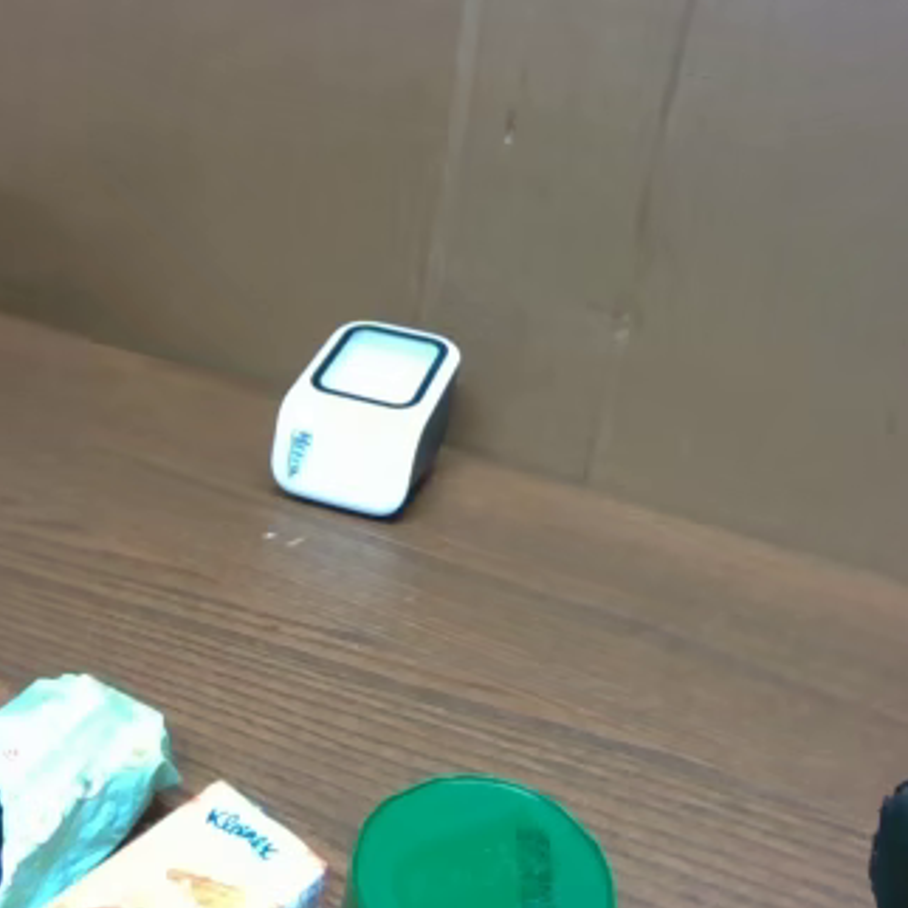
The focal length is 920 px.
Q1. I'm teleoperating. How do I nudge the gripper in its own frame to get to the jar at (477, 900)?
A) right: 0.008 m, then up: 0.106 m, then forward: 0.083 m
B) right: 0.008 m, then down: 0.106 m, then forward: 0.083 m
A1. B)

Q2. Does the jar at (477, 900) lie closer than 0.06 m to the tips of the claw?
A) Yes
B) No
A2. B)

